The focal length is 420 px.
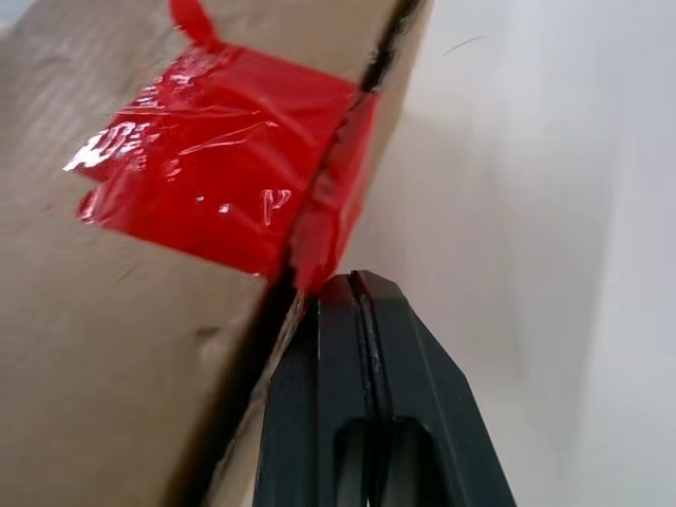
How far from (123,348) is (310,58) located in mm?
66

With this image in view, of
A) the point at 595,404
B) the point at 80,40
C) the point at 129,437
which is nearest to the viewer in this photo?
the point at 129,437

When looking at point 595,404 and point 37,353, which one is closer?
point 37,353

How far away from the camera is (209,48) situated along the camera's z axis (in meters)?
0.087

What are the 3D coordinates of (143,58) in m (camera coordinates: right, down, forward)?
(-0.040, -0.041, 0.087)

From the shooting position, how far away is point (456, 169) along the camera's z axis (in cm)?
17.1

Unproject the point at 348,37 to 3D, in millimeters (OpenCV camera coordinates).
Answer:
(3, -46, 88)

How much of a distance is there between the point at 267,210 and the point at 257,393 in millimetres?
33

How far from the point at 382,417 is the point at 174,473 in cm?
3.4

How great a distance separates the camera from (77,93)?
0.283 ft

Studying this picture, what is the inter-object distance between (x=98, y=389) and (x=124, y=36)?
0.073 metres

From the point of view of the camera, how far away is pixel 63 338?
7.1 centimetres

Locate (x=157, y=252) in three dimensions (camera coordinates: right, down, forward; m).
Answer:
(-0.031, 0.000, 0.072)

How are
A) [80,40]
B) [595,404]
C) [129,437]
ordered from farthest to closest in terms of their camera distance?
1. [595,404]
2. [80,40]
3. [129,437]

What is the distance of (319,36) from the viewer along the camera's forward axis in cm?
8.8

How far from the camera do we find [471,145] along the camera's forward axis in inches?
6.90

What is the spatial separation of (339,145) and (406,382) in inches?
1.82

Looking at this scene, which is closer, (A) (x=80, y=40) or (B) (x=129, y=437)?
(B) (x=129, y=437)

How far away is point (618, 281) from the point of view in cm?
15.0

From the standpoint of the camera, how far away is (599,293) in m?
0.149

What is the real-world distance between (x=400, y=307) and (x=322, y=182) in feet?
0.091

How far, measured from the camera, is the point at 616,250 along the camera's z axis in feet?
0.507
